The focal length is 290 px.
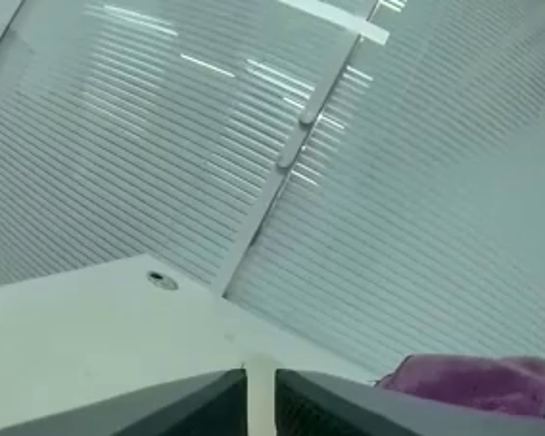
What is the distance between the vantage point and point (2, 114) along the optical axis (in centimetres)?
69.6

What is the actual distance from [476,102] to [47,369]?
942 mm

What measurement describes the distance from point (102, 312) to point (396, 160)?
648 millimetres

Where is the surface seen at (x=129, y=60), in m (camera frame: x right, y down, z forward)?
(-0.374, -0.420, 0.669)

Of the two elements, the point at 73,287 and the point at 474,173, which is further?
the point at 474,173

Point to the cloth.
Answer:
(484,383)

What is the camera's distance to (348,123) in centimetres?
64.6

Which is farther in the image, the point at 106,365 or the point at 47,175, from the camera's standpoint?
the point at 47,175

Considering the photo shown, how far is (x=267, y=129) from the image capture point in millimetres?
647

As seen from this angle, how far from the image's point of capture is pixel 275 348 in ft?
1.677

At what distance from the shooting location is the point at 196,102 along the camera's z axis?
65.8cm

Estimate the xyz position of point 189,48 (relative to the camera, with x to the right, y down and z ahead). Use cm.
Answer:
(-20.7, -42.7, 65.9)

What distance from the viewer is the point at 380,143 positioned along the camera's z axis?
25.29 inches

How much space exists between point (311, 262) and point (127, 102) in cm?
60.6

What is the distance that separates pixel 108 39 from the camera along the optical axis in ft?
2.207

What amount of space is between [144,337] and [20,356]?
163mm

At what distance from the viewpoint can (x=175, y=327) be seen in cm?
40.7

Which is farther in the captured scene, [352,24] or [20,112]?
[20,112]
